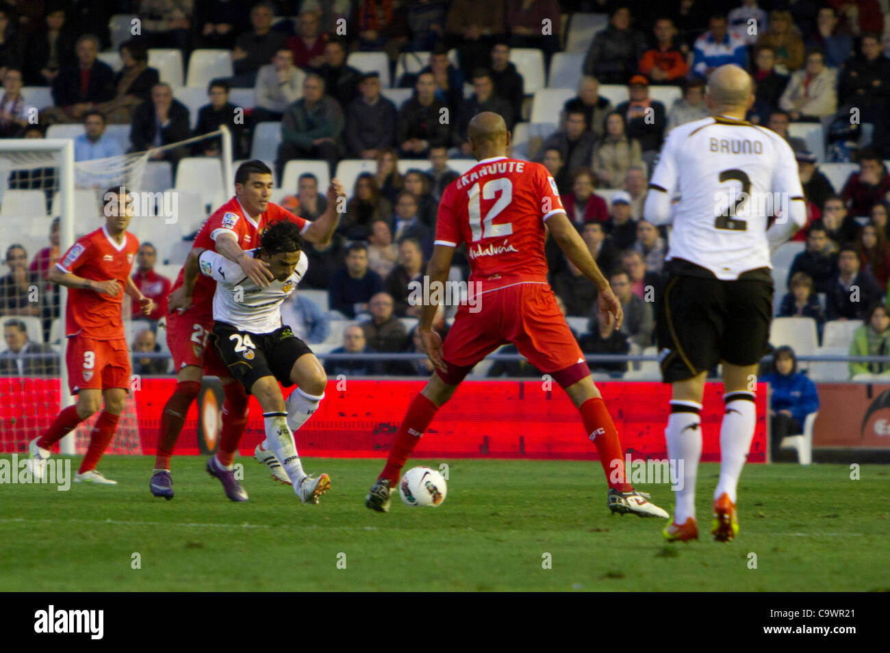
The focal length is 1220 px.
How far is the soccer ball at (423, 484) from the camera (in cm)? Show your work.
Endpoints: (398, 486), (447, 486)
Real size ≈ 28.2 cm
Size in the image = 447 - 398 = 49 px
Distance from the camera = focal length × real size / size in the image = 1220 × 28.2 / 49 = 702.1 cm
